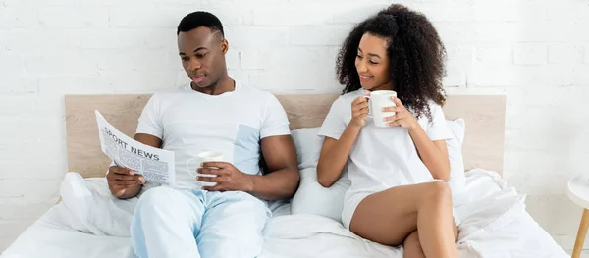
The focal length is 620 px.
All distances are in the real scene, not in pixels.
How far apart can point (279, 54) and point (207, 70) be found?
331 mm

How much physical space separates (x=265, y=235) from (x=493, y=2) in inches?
42.9

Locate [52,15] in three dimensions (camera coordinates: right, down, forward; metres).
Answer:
(-0.81, -0.38, 2.07)

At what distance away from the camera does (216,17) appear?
6.35 feet

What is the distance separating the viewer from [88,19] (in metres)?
2.07

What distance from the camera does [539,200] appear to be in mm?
2213

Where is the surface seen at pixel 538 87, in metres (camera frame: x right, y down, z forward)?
(0.84, -0.14, 2.11)

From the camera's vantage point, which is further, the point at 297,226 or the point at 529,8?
the point at 529,8

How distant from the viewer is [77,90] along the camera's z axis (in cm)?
213

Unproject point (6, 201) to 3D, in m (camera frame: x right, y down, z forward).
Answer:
(-1.04, 0.26, 2.23)

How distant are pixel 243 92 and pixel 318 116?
303 millimetres

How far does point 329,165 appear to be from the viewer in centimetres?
181

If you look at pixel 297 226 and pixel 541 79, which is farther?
pixel 541 79

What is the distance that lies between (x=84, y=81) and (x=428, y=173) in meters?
1.20

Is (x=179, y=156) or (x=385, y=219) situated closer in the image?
(x=385, y=219)

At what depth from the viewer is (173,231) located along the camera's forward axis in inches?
56.9

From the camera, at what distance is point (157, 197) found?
1493 millimetres

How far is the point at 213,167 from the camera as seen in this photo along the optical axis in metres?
1.61

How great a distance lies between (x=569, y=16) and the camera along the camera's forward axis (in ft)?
6.75

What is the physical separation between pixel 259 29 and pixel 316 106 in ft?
1.06

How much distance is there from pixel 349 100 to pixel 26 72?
3.68 feet
